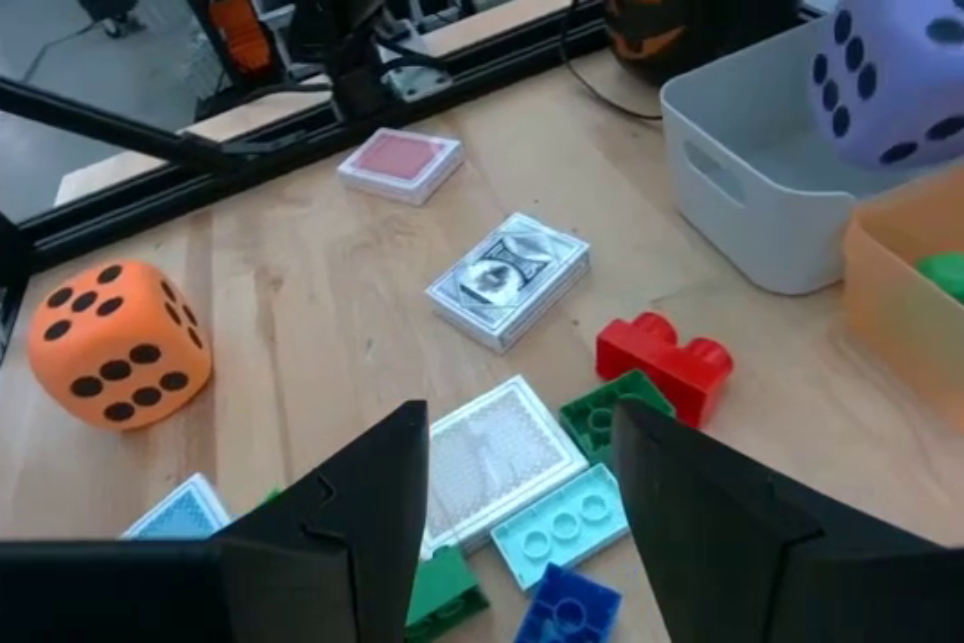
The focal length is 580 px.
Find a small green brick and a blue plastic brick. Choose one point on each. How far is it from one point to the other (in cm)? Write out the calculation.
Small green brick: pixel (954, 272), depth ~ 27.0 cm
Blue plastic brick: pixel (571, 525), depth ~ 26.5 cm
Gap in the image plane ~ 21.6 cm
Depth gap = 27.0 - 26.5 = 0.5 cm
Distance = sqrt(gap in the image plane**2 + depth gap**2) = sqrt(21.6**2 + 0.5**2) = 21.6 cm
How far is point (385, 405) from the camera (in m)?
0.35
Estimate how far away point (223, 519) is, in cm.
30.2
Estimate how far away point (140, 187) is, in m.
0.56
